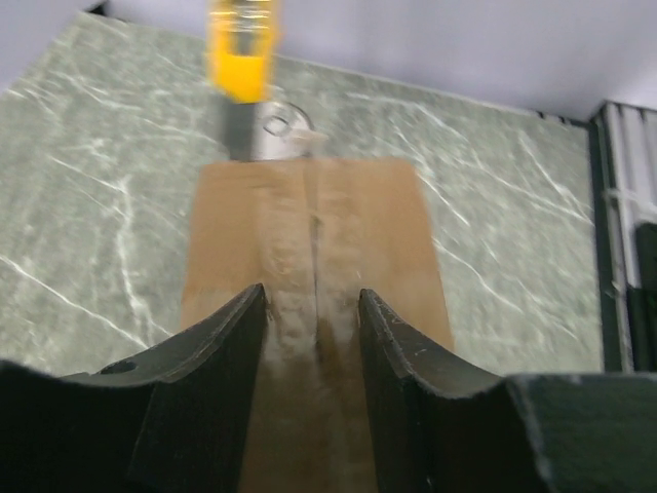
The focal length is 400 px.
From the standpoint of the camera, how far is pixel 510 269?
1.349 ft

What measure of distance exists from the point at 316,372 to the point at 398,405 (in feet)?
0.222

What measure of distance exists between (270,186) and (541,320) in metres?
0.332

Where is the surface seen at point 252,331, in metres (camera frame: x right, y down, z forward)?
(-0.023, 0.025, 0.123)

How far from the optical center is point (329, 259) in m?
0.153

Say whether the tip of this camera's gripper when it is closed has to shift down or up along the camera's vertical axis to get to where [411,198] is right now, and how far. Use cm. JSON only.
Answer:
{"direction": "up", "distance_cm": 3.9}

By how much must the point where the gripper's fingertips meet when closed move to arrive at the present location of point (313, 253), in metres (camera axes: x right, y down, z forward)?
(0.001, -0.016, 0.005)

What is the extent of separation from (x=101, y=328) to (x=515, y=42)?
1.841ft

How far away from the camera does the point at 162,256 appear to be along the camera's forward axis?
39.2 cm

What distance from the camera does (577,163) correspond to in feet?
1.596

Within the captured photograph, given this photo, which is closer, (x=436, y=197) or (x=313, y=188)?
(x=313, y=188)

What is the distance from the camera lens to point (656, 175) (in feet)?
1.575

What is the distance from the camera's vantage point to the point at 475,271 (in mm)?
408

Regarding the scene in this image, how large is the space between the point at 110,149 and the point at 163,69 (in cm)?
13.9

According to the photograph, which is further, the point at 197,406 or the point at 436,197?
the point at 436,197

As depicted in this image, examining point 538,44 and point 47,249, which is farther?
point 538,44

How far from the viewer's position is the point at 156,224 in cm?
40.8

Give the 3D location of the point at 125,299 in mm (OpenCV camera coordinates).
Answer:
(-187, 47, 370)

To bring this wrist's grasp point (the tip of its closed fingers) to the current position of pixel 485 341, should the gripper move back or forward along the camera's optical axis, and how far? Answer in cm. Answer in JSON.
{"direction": "forward", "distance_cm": 22.6}

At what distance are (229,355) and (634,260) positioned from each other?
1.579 feet

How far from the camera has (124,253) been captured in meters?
0.391

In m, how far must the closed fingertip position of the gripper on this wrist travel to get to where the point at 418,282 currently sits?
0.041

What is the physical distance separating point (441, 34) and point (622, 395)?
0.565 metres

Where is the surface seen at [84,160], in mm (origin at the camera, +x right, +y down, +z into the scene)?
(-266, -97, 437)

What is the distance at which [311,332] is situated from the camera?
5.47 inches

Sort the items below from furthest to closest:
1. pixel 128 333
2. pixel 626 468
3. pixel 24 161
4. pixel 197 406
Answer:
1. pixel 24 161
2. pixel 128 333
3. pixel 197 406
4. pixel 626 468

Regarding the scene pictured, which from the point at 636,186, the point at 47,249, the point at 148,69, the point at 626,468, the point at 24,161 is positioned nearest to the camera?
the point at 626,468
